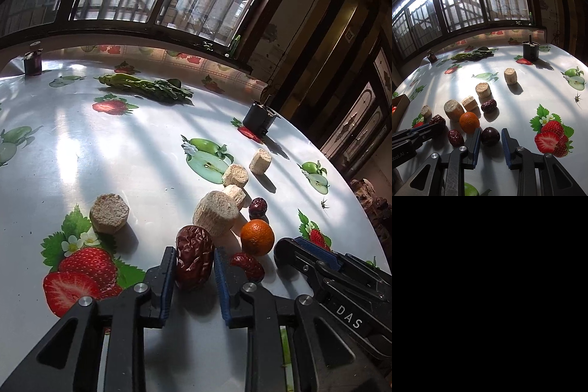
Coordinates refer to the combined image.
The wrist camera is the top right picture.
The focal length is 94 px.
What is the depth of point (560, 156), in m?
0.09
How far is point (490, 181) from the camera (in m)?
0.09
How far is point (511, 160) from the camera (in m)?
0.07
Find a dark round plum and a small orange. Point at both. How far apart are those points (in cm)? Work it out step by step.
Dark round plum: pixel (490, 136), depth ≈ 11.2 cm
Small orange: pixel (469, 122), depth ≈ 12.6 cm
Difference in the image plane ≈ 3.2 cm
Depth difference = 12.6 - 11.2 = 1.4 cm
Distance = √(difference in the image plane² + depth difference²) = √(3.2² + 1.4²) = 3.5 cm
